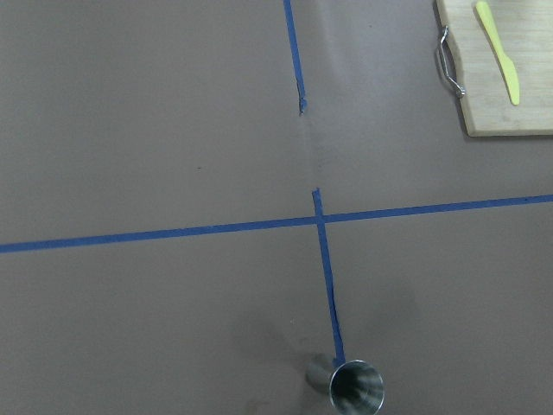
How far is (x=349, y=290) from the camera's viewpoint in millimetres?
482

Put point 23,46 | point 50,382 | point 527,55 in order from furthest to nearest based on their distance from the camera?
1. point 527,55
2. point 23,46
3. point 50,382

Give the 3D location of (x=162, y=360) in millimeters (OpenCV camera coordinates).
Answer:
(-123, 164, 435)

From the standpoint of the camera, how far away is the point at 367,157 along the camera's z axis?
0.534 metres

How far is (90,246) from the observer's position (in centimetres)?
45.7

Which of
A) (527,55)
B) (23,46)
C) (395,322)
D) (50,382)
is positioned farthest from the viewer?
(527,55)

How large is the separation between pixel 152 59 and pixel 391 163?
346mm

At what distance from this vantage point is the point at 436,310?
0.489 meters

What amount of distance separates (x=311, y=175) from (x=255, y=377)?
250 mm

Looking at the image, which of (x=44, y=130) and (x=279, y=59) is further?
(x=279, y=59)

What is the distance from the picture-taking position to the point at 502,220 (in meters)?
0.534

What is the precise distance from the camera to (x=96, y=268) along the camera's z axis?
452 millimetres

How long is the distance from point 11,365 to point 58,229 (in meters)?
0.148

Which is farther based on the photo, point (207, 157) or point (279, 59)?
point (279, 59)

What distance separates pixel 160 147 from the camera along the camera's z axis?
1.639 ft

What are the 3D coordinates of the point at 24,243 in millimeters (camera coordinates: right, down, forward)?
(-283, 38, 449)

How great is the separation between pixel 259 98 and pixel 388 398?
15.70 inches

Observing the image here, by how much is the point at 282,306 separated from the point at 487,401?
10.41 inches

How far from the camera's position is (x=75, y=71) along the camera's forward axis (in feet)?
1.681

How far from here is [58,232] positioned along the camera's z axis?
457 millimetres

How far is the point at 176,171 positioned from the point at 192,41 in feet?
0.621

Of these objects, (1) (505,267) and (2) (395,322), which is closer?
(2) (395,322)

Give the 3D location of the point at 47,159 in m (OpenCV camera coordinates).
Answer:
(-0.273, -0.060, 0.477)
